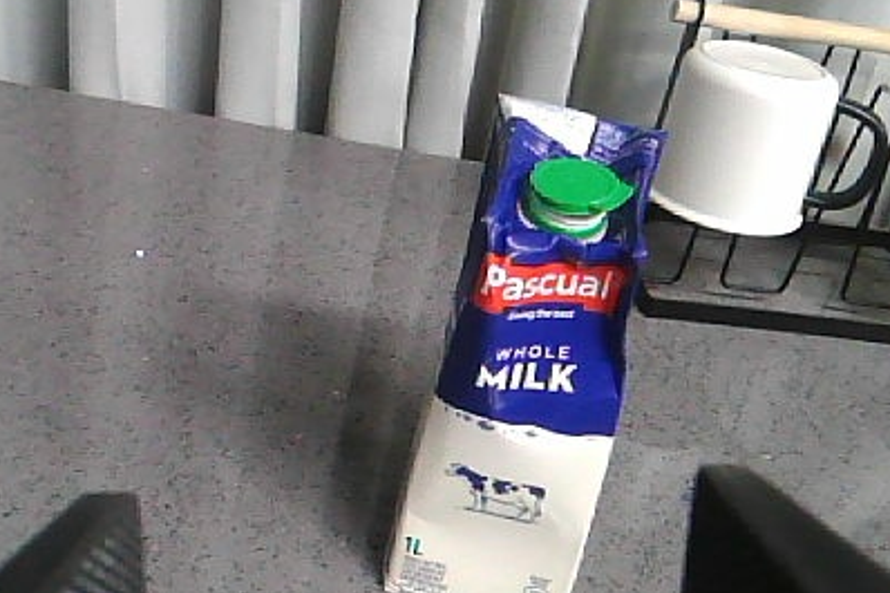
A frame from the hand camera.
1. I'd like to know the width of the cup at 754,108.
0.129 m
